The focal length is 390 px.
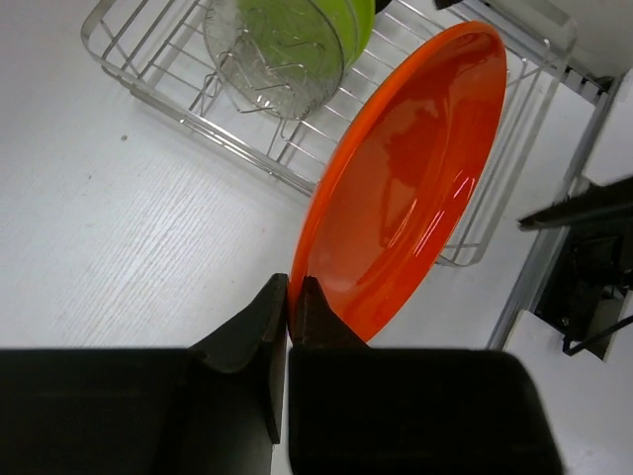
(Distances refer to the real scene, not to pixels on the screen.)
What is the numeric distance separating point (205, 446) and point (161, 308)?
0.381m

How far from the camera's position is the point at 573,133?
525 millimetres

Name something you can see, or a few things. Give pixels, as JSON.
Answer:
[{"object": "clear plate", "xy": [272, 49]}]

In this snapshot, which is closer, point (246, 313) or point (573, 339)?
point (246, 313)

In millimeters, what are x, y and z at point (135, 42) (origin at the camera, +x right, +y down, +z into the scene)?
(-195, -223, 430)

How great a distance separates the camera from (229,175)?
0.433m

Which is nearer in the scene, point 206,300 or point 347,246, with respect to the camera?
point 347,246

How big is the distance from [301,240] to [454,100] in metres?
0.110

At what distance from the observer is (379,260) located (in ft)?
0.687

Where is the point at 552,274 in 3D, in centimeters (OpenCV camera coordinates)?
(30.5, 4.2, 48.3)

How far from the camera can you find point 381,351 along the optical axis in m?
0.034

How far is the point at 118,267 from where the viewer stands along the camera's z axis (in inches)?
15.73

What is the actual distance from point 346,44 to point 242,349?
350 millimetres

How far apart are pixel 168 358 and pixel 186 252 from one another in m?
0.393

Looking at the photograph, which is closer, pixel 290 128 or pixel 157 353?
pixel 157 353

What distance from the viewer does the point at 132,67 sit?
0.428 metres

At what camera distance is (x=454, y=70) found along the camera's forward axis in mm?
156

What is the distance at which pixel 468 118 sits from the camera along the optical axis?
18.5 cm
